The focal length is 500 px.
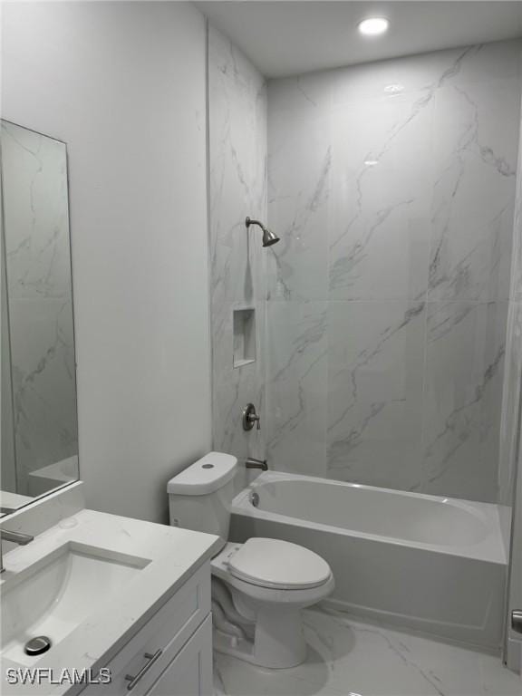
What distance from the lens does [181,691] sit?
1317mm

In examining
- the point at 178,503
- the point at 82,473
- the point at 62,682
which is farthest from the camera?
the point at 178,503

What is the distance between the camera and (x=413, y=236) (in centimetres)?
276

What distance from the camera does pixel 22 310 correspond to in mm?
1396

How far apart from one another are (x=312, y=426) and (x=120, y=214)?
1.84 meters

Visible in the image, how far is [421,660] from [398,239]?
2.06m

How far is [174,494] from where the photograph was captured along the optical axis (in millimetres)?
2066

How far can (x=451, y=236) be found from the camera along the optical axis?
2689 mm

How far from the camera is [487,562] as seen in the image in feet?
7.17

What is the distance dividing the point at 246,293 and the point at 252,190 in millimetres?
584

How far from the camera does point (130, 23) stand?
5.88 ft

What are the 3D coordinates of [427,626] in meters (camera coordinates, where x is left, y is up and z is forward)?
(-0.77, -1.29, 2.30)

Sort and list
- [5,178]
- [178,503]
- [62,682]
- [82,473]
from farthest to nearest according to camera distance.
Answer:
[178,503], [82,473], [5,178], [62,682]

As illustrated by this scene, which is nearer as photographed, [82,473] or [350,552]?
[82,473]

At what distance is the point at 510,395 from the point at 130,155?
6.39 feet

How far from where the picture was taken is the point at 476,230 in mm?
2639

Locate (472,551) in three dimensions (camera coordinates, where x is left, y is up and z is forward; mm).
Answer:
(-964, -927, 2268)

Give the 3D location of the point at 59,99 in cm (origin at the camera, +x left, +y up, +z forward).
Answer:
(61, 75, 150)

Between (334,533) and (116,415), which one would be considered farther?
(334,533)

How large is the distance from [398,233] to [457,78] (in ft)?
2.72

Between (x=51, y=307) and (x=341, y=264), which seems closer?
(x=51, y=307)

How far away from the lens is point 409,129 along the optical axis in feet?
8.90

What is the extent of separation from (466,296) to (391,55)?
135 cm
